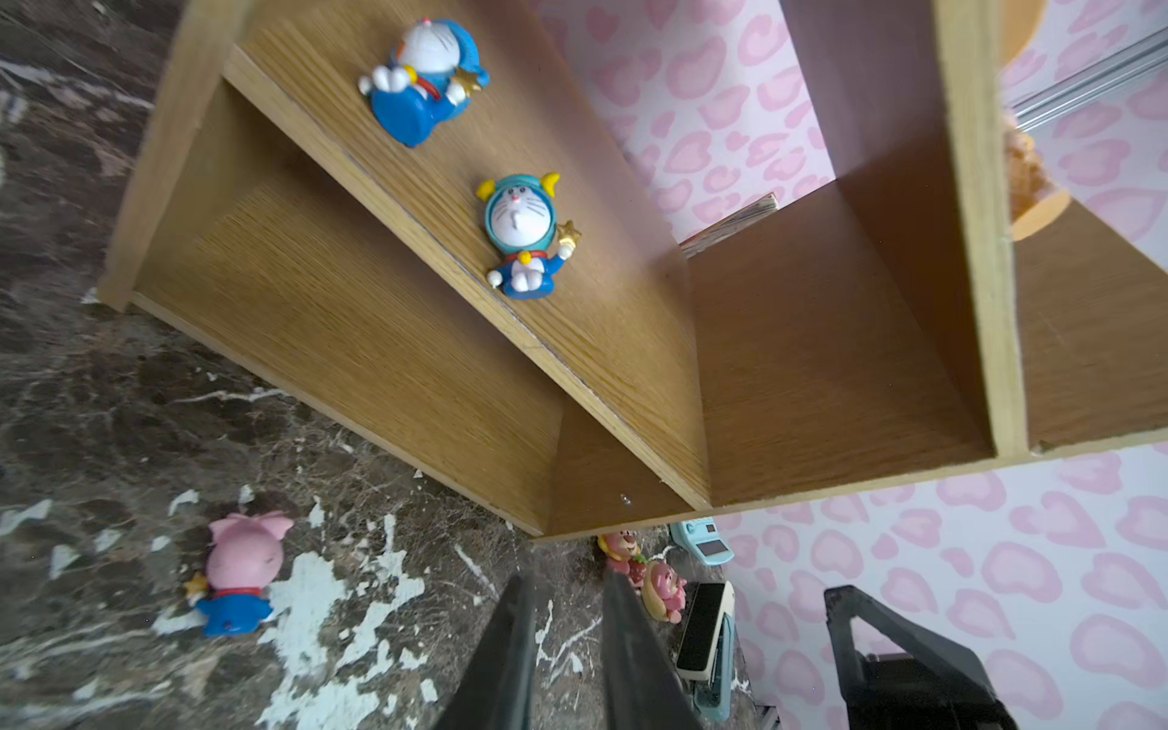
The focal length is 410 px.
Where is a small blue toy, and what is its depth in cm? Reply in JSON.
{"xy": [420, 89], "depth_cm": 13.9}
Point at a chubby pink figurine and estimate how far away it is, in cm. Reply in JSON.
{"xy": [663, 594], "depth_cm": 46.3}
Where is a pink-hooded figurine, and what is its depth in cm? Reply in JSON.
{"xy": [245, 558], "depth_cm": 19.4}
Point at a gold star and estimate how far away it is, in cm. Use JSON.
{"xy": [468, 79], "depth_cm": 14.5}
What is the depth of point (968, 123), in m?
0.102
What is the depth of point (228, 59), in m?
0.114
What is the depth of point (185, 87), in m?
0.121
